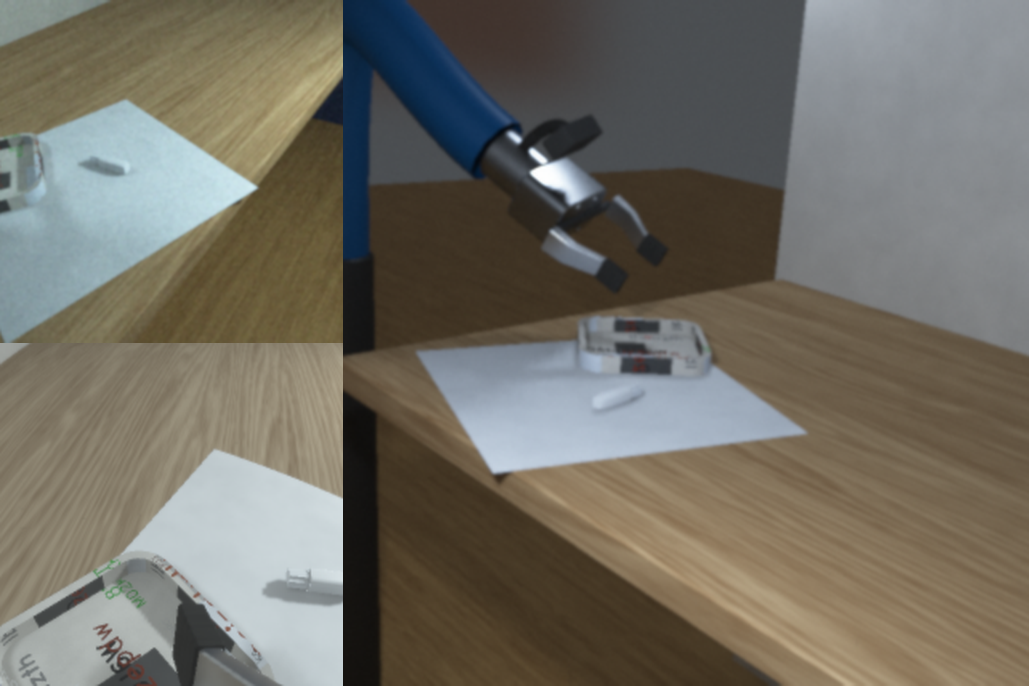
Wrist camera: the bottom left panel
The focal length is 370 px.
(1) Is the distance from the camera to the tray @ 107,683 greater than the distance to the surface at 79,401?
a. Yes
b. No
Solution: b. No
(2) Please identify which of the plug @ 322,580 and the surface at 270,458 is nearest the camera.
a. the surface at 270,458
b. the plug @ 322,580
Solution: b. the plug @ 322,580
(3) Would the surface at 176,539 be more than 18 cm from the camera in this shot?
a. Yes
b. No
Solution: a. Yes
